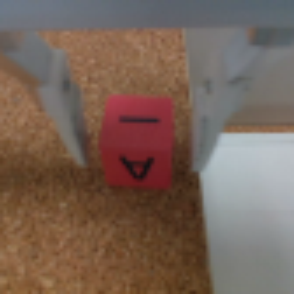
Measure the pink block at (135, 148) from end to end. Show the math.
Physical size ≈ 4.3 cm
Opposite edges: (133, 182), (140, 99)
Size in pixels = sqrt((140 - 133)^2 + (182 - 99)^2) = 83 px
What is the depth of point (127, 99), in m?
0.187
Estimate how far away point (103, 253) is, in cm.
17.5
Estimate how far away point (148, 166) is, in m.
0.181
